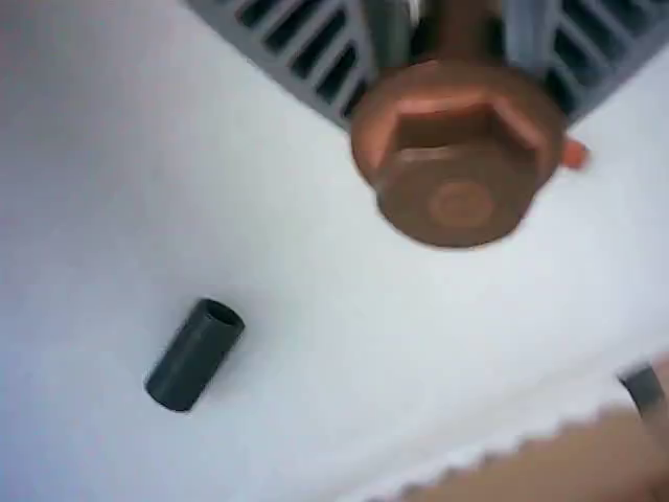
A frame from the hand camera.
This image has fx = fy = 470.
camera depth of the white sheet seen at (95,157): 0.342 m
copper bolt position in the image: (455,157)
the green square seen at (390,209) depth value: Green square not visible
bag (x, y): Bag not found
